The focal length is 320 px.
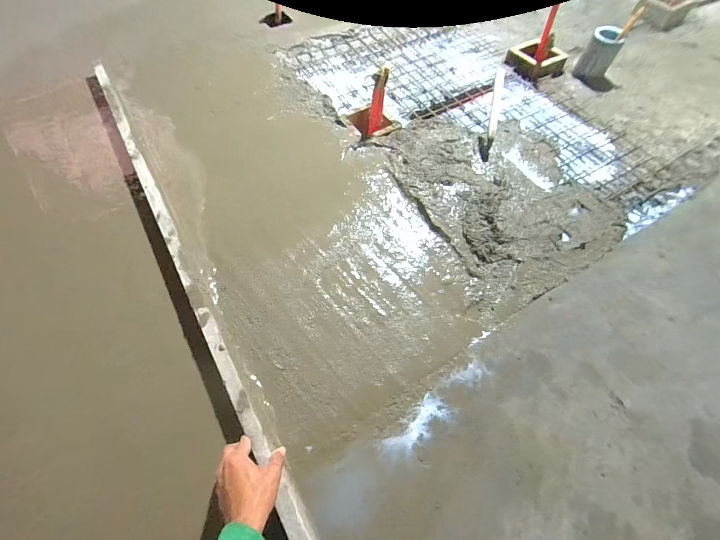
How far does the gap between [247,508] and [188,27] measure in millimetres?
1587

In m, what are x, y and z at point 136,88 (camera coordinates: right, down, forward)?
(-0.733, -0.594, 1.051)

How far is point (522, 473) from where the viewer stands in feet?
1.821

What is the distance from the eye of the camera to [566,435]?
0.582 meters

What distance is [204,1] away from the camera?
4.362ft

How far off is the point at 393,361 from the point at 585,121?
3.396ft

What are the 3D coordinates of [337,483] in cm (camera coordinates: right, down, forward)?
(-3.8, 35.6, 53.5)

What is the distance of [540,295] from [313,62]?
3.670ft

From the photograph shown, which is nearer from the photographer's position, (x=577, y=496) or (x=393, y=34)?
(x=577, y=496)

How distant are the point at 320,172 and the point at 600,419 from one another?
834mm

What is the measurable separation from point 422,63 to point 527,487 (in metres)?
1.309

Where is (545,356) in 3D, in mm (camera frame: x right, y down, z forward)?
(373, 174, 645)

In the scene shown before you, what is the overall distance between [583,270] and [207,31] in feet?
4.953

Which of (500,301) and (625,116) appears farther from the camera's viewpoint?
(625,116)

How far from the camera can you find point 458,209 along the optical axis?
80.6 cm

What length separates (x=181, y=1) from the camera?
4.413 feet

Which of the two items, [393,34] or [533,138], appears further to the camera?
[393,34]

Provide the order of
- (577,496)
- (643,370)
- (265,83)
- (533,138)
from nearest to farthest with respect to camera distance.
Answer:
(577,496), (643,370), (533,138), (265,83)

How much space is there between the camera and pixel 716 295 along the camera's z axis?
671 mm

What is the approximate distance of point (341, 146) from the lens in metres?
0.930

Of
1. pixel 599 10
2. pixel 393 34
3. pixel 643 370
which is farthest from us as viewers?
pixel 599 10

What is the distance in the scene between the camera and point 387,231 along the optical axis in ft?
2.587

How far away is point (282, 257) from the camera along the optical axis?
2.462 ft
